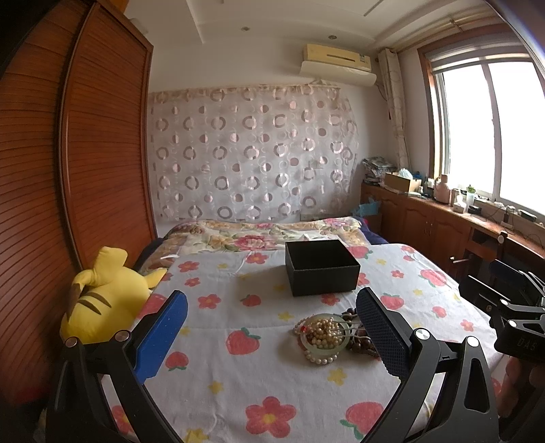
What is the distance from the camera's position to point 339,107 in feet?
6.419

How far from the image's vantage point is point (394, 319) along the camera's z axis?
0.246 ft

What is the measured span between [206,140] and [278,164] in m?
0.794

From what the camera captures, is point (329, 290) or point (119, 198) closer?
point (329, 290)

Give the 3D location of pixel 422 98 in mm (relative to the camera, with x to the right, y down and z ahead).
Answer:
(1545, -1363, 1395)

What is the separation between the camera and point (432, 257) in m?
1.265

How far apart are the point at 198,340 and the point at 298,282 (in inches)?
7.71

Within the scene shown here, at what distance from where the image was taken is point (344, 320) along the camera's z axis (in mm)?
294

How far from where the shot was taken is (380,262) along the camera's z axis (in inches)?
18.66

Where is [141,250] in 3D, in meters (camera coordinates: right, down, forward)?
(-0.789, 0.115, 1.084)

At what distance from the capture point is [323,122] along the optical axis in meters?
2.003

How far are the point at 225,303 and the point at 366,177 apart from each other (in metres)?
2.368

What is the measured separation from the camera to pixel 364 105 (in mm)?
1977

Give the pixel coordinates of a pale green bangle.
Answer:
(322, 344)

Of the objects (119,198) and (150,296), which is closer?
(150,296)

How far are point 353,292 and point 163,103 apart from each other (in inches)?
95.33

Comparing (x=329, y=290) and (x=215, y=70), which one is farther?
(x=215, y=70)

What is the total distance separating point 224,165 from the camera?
206.1 centimetres
